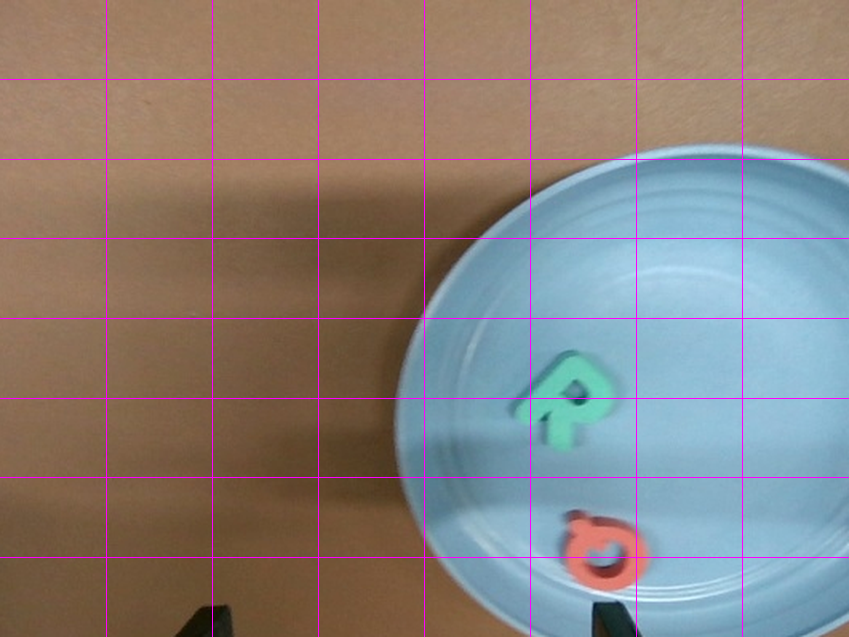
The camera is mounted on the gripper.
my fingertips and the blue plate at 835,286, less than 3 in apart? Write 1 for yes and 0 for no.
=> 0
